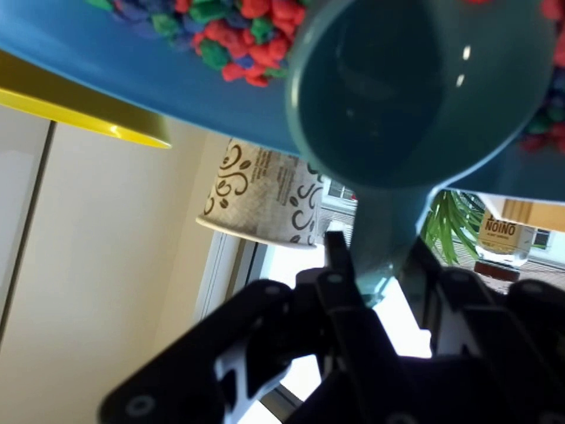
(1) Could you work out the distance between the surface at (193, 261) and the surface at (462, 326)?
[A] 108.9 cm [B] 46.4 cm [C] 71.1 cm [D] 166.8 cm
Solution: [D]
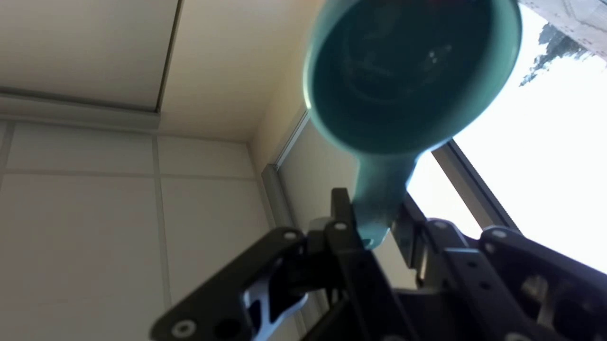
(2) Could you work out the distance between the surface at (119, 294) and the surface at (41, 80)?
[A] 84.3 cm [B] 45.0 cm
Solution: [A]
